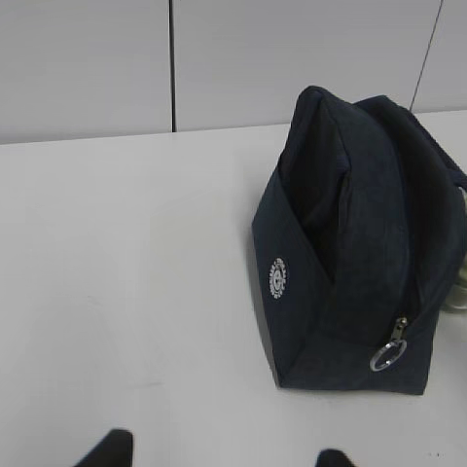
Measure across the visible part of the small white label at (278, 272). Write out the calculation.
Real span ≈ 3.4 cm
Endpoints: (278, 258), (278, 298)
Apparent span = 298 − 258 = 40 px
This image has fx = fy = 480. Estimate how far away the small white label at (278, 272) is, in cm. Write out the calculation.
Depth = focal length × real span ÷ apparent span = 480 × 3.4 ÷ 40 = 40.8 cm
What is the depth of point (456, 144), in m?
0.668
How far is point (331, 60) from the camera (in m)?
0.662
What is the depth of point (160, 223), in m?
0.540
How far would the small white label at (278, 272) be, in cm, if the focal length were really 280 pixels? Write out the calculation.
Depth = focal length × real span ÷ apparent span = 280 × 3.4 ÷ 40 = 23.8 cm
